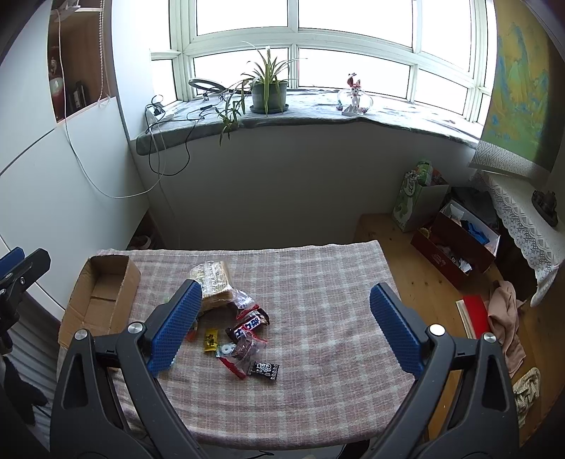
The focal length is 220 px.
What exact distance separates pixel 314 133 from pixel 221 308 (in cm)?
60.3

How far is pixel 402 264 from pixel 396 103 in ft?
3.338

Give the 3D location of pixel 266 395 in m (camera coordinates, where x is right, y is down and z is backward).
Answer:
(-0.028, 0.273, -0.264)

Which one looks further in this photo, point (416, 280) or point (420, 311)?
point (416, 280)

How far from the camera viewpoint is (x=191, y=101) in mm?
1107

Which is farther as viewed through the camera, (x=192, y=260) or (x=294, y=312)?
(x=192, y=260)

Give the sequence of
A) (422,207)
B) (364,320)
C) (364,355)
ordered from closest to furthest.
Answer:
(364,355)
(364,320)
(422,207)

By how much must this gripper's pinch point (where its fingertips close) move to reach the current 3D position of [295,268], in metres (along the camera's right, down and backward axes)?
(0.023, 0.060, -0.329)

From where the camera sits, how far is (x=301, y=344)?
0.332 m

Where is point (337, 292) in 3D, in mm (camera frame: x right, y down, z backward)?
(107, 139, -410)

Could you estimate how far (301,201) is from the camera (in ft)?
2.869

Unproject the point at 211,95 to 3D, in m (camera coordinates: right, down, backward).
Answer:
(-0.450, -0.794, -1.127)

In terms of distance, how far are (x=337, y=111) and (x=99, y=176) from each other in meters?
0.898

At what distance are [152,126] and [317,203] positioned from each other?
74.8 centimetres

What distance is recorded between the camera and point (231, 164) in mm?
747

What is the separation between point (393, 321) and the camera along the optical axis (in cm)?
8.2

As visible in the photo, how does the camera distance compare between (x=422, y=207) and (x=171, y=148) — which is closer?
(x=171, y=148)

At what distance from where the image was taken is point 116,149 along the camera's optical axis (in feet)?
1.910

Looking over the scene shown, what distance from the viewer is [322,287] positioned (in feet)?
1.381

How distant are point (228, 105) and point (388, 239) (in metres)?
0.791

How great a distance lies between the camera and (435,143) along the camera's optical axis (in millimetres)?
697

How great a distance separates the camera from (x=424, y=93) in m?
1.195

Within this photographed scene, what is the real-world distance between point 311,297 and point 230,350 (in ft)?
0.601

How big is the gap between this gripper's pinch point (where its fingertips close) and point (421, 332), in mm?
84

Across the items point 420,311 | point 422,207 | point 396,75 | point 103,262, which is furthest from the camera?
point 396,75

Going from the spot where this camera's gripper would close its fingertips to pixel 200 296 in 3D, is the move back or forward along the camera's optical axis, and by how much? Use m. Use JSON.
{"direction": "back", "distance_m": 0.020}

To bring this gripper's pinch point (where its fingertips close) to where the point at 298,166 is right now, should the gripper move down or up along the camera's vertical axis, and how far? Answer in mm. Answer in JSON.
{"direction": "up", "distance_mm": 243}
